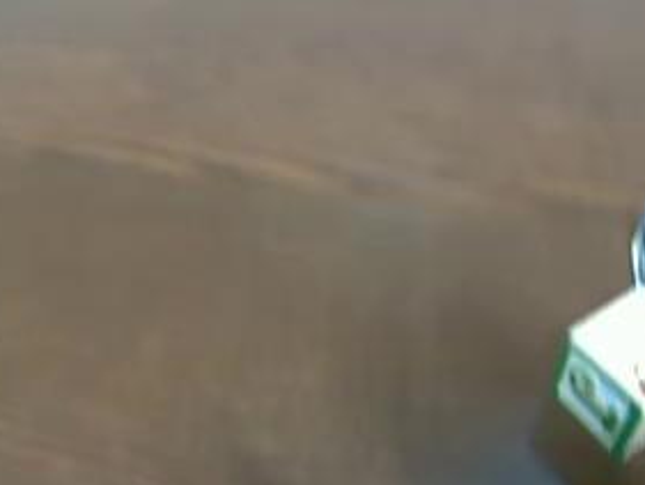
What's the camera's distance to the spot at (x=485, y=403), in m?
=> 0.23 m
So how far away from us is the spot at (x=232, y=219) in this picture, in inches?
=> 11 in
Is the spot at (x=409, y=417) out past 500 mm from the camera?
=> No
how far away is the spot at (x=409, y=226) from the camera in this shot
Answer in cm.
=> 28 cm
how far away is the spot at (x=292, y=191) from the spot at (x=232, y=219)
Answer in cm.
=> 3 cm
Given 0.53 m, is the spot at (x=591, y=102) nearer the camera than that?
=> Yes
